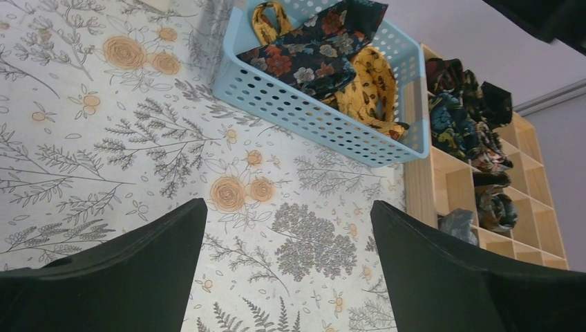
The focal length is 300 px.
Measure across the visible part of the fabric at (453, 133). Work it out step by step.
Actual size ≈ 11.2 cm
Edges: (450, 95), (456, 157)
Size in pixels = √((456 − 450)² + (157 − 95)²) = 62 px
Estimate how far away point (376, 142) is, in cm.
37.9
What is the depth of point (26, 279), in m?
0.049
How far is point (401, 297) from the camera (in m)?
0.110
